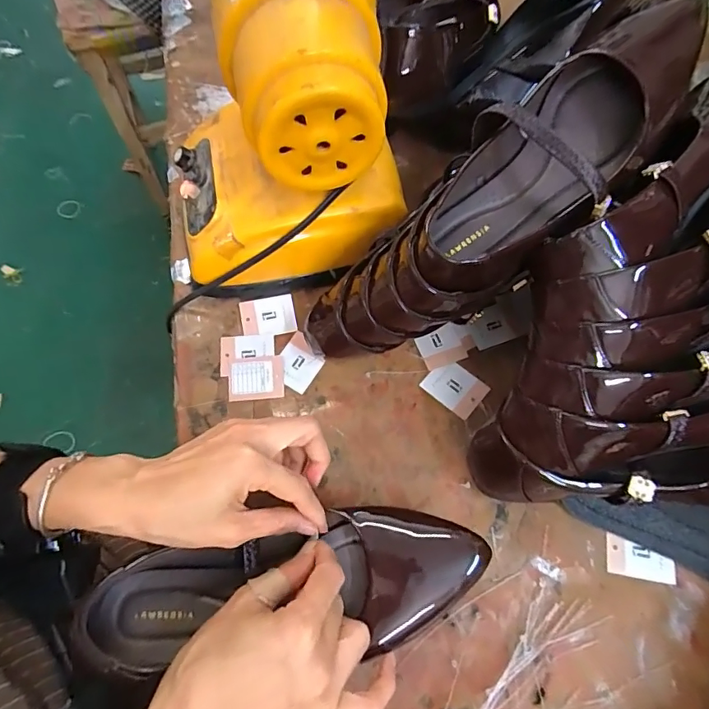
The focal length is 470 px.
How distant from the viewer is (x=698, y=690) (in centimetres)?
32.9

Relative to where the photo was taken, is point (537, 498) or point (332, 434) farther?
point (332, 434)

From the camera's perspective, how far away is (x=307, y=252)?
1.376ft

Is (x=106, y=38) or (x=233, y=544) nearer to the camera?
(x=233, y=544)

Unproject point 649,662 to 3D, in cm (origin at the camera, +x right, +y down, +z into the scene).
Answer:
(21.0, 21.9, 33.6)

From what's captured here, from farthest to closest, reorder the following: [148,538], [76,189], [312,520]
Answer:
[76,189] → [312,520] → [148,538]

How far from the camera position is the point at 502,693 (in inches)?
12.75

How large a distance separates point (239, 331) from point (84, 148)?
146.6 centimetres

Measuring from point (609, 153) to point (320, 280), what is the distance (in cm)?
25.5

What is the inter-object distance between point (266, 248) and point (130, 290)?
1.042 m

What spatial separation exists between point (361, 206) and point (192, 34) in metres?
0.413

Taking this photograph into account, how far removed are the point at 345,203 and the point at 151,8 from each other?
794mm

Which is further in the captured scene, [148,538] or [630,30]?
[630,30]

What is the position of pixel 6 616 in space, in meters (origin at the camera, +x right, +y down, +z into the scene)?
(-0.233, 0.176, 0.316)

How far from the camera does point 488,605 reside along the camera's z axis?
35.6cm

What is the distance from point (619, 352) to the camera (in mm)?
300

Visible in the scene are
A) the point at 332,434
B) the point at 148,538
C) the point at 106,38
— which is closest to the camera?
the point at 148,538

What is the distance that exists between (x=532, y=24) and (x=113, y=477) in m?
0.544

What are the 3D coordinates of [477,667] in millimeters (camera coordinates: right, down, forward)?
(87, 221, 332)

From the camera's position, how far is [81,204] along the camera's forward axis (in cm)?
138.3

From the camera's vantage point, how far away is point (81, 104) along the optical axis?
153.8 centimetres

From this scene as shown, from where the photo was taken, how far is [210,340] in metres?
0.440

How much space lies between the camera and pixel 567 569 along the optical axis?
361 mm
